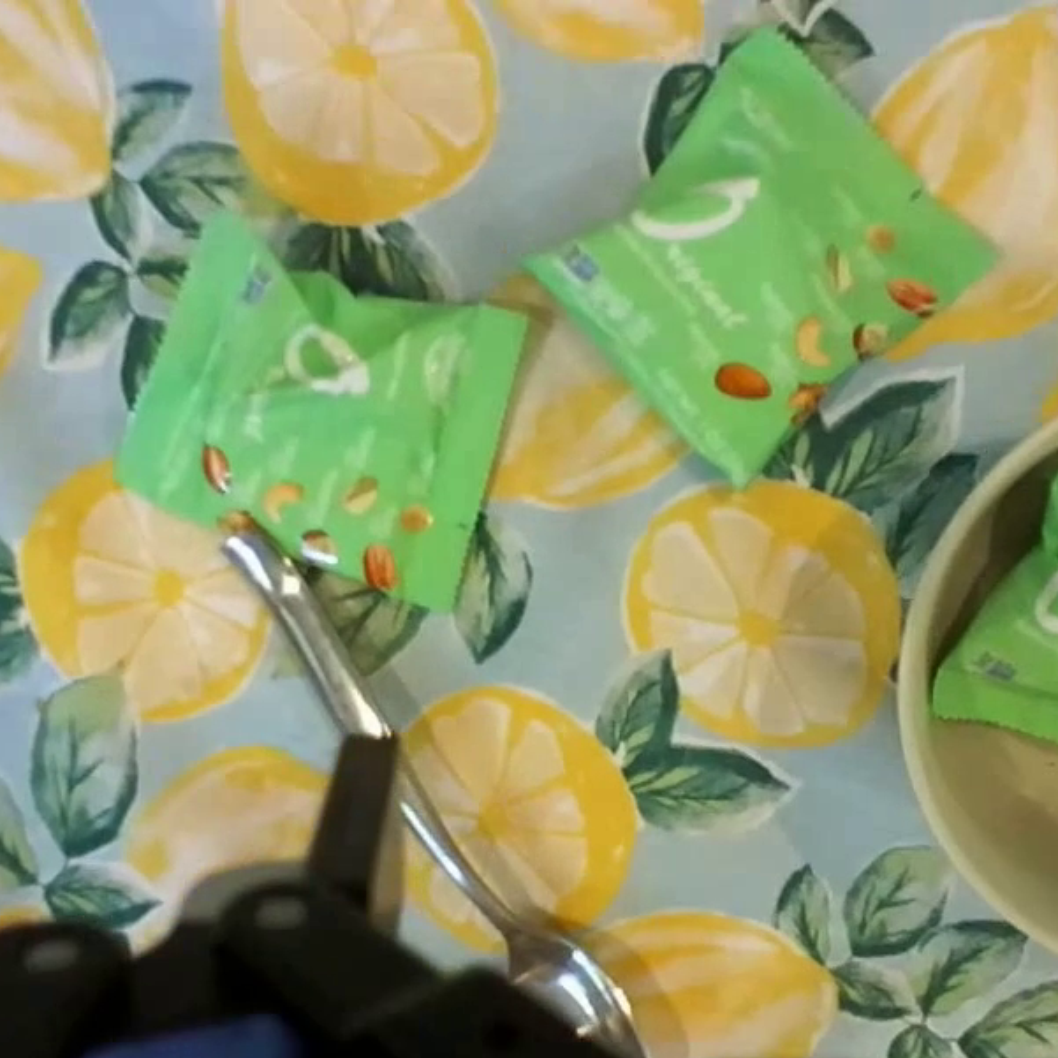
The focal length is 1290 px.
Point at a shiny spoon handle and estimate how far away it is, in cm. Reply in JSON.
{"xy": [252, 551], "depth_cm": 37.0}
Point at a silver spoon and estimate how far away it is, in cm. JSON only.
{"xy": [557, 970], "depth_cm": 38.1}
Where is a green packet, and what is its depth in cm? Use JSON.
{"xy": [323, 398], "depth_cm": 34.3}
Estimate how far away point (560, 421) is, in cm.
36.0
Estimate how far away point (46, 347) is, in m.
0.371
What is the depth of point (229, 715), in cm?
38.2
